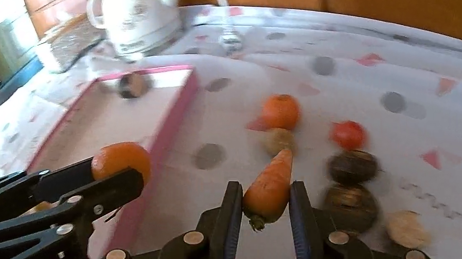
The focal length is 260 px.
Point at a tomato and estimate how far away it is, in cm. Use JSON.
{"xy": [348, 134], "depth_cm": 22.1}
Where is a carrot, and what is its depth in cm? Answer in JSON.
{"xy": [269, 188], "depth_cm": 11.4}
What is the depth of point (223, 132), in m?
0.257
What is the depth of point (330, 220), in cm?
8.8
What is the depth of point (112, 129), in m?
0.280
